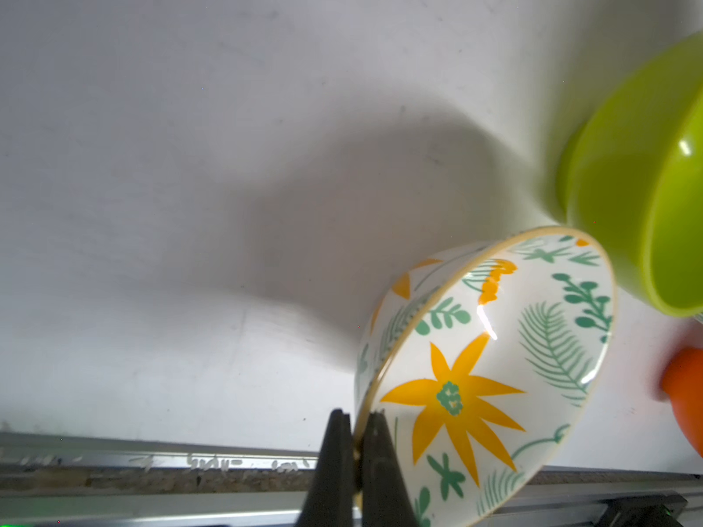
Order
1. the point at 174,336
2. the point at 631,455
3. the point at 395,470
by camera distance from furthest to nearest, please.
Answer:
the point at 631,455 → the point at 174,336 → the point at 395,470

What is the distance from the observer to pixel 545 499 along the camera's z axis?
26.9 cm

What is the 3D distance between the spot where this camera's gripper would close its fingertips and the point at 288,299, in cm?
5.4

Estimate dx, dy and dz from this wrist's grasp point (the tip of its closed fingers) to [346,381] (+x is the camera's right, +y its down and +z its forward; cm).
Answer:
(-0.5, 0.8, 5.6)

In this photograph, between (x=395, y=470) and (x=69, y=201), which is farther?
(x=69, y=201)

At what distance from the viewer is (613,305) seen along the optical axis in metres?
0.116

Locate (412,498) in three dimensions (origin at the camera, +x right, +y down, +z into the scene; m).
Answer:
(0.025, 0.090, 0.122)

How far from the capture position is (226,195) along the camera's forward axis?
105 mm

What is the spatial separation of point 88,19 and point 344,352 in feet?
0.455

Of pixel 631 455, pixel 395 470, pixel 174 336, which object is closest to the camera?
pixel 395 470

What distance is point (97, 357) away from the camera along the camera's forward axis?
11.1cm

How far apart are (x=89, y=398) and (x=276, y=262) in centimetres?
8.4

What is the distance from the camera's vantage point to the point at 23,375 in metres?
0.105

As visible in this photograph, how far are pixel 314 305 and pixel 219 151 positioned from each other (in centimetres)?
6.7

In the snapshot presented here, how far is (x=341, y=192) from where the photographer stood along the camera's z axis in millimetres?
117

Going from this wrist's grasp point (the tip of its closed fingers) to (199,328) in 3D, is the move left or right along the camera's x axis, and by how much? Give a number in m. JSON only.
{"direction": "left", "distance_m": 0.063}

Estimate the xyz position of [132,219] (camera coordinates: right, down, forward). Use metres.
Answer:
(-0.072, -0.014, 0.099)

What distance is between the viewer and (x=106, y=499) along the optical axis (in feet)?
0.447

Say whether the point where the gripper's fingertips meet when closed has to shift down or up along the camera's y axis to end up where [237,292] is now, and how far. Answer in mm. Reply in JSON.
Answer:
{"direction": "up", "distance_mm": 38}

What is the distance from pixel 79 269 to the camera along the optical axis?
0.099 m

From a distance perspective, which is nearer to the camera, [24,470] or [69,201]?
[69,201]

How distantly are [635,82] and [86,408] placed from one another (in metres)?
0.239

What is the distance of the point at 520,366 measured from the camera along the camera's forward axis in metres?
0.143

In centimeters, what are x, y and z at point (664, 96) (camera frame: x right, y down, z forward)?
(10.4, -5.2, 9.4)

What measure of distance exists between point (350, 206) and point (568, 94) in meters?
0.115

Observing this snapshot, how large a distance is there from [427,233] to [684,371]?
11.62 inches

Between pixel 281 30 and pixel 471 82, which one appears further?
pixel 471 82
